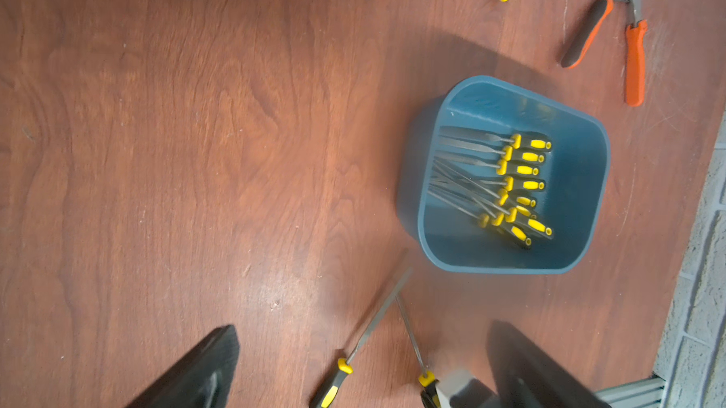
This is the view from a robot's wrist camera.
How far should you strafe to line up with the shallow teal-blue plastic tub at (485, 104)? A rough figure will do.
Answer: right: 13 cm
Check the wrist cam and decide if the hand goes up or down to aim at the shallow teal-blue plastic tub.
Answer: up
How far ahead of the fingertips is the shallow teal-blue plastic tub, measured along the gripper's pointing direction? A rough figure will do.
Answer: 24 cm
